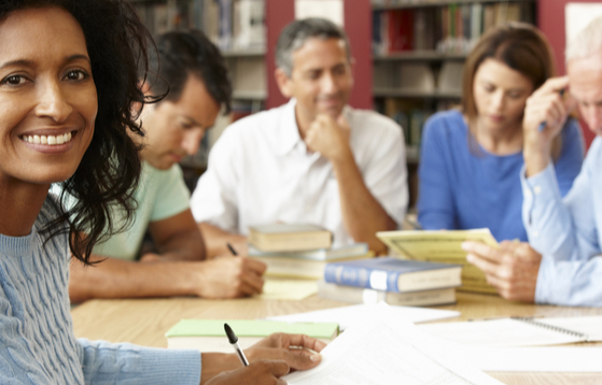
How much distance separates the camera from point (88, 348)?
3.41 ft

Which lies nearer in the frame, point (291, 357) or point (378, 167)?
point (291, 357)

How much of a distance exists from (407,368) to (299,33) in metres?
1.70

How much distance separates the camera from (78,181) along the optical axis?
101 centimetres

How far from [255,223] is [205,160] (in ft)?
7.88

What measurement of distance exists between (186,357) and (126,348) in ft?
0.30

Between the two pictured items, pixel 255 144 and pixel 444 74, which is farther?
pixel 444 74

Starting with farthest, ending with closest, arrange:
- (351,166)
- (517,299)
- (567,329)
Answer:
(351,166)
(517,299)
(567,329)

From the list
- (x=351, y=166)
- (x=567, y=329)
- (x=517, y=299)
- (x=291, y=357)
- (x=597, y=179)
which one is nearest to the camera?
(x=291, y=357)

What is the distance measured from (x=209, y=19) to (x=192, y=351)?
12.8 feet

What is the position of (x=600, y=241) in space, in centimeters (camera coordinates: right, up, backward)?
(77, -13, -188)

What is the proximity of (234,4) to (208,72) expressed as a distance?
2.75 meters

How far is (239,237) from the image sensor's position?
7.25 ft

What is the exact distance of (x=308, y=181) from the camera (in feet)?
8.31

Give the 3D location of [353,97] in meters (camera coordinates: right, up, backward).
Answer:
(0.30, 0.54, -4.13)

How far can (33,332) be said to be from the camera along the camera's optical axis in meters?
0.84

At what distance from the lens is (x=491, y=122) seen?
2.40m

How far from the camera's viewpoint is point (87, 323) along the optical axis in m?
1.41

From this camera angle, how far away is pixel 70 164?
0.85 metres

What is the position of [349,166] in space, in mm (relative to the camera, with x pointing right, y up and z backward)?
(156, 85, -2346)

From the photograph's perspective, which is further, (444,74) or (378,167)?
(444,74)

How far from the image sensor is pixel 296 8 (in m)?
4.00

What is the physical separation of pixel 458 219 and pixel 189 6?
2945 mm
